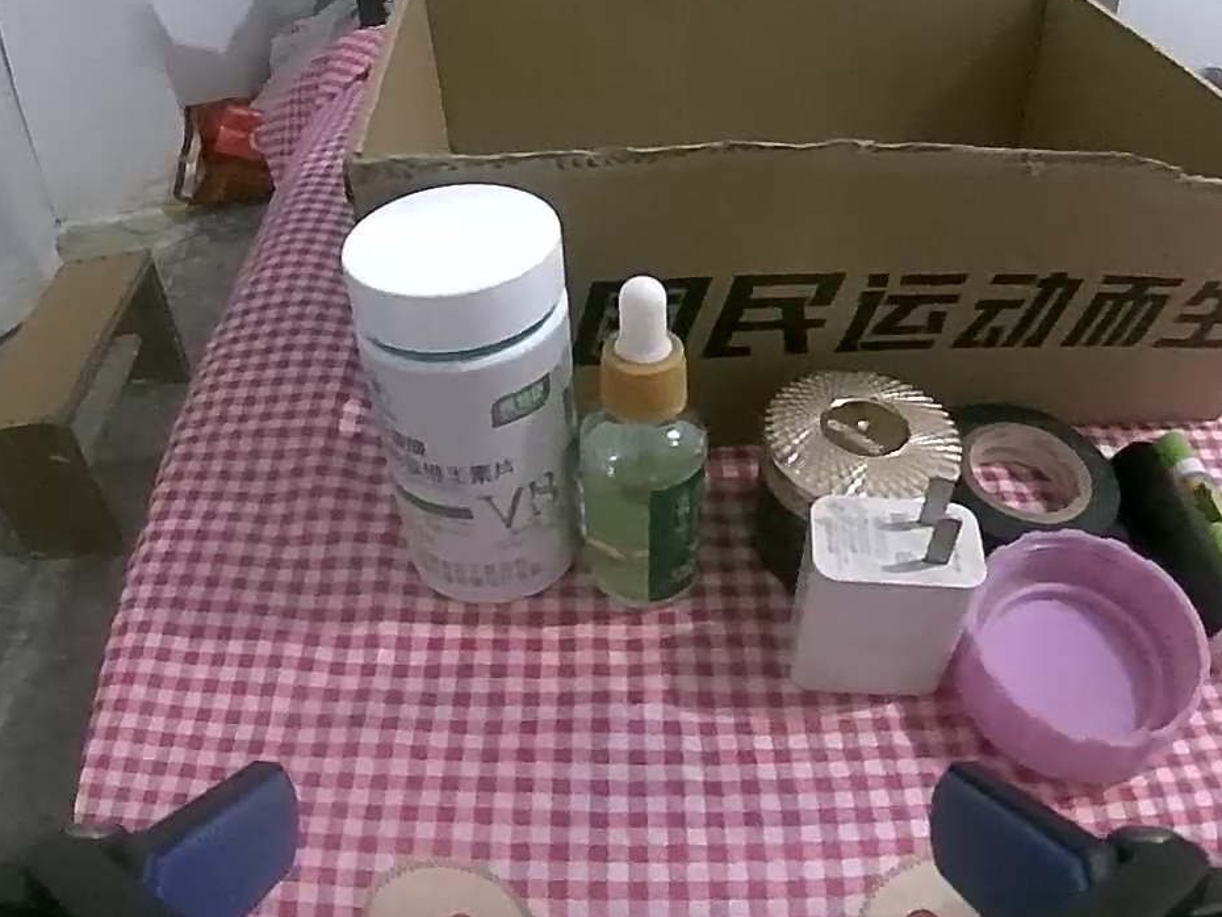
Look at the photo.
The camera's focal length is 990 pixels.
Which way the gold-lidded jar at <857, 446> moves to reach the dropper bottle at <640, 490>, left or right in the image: left.
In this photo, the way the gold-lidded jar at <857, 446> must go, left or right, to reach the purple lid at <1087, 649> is right.
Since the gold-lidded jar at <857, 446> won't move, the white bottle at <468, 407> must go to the right in the image to meet it.
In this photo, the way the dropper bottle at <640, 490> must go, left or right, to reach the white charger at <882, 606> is right.
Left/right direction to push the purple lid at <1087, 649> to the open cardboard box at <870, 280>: left.
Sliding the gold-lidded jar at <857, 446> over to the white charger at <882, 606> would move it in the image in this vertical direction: down.
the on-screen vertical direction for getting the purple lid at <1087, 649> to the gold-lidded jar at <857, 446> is up
